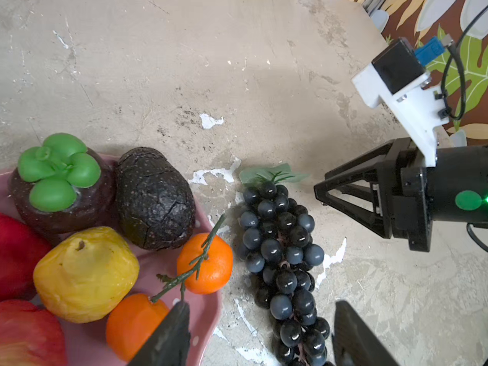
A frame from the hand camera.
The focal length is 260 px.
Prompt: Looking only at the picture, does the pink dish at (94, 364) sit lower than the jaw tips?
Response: yes

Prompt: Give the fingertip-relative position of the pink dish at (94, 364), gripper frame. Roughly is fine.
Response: 113mm to the left, then 99mm down, then 37mm forward

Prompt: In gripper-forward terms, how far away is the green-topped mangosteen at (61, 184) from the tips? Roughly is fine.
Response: 76mm

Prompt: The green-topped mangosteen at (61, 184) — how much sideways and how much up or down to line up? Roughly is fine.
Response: 124mm to the left, then 10mm up

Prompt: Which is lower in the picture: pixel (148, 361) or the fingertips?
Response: pixel (148, 361)

